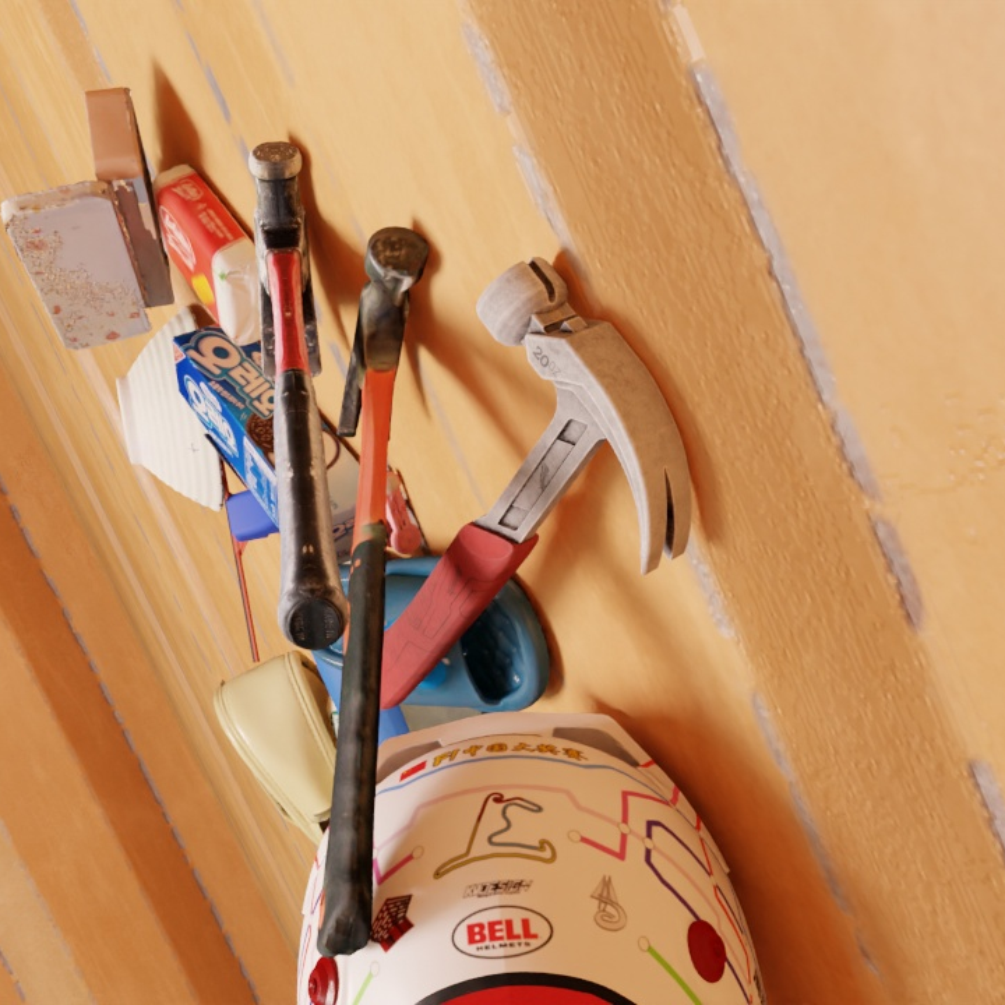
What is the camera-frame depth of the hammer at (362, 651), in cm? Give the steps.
Opposite edges: (390, 228), (330, 956)
Actual size across the view ≈ 34.7 cm
Apparent size = √((390 - 330)² + (956 - 228)²) = 730 px
Focal length ≈ 1280 px
Distance from the camera = focal length × actual size / apparent size = 1280 × 34.7 / 730 = 60.8 cm
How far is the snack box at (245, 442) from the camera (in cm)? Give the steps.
Opposite edges: (176, 337), (345, 554)
Actual size across the view ≈ 19.8 cm
Apparent size = √((345 - 176)² + (554 - 337)²) = 275 px
Distance from the camera = focal length × actual size / apparent size = 1280 × 19.8 / 275 = 92.2 cm
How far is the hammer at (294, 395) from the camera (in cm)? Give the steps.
Opposite edges: (281, 142), (313, 649)
Actual size across the view ≈ 25.7 cm
Apparent size = √((313 - 281)² + (649 - 142)²) = 508 px
Distance from the camera = focal length × actual size / apparent size = 1280 × 25.7 / 508 = 64.8 cm
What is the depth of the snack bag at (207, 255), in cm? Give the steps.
Opposite edges: (154, 181), (261, 329)
Actual size across the view ≈ 12.8 cm
Apparent size = √((261 - 154)² + (329 - 181)²) = 183 px
Distance from the camera = focal length × actual size / apparent size = 1280 × 12.8 / 183 = 89.5 cm
